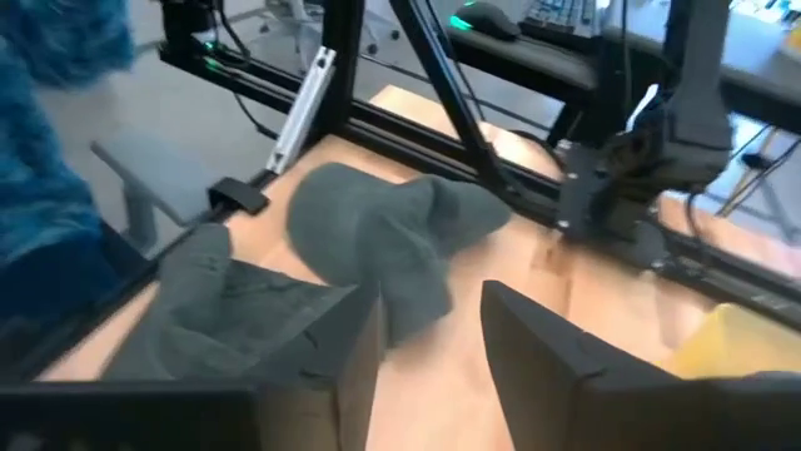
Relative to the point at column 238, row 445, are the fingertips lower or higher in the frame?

higher

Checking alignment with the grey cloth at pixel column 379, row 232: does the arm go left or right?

left

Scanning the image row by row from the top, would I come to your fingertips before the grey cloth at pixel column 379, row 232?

no

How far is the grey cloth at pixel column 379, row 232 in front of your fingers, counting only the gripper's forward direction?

0.221 meters

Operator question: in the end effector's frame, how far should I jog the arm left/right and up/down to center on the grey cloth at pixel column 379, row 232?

0.026 meters left / 0.067 meters down

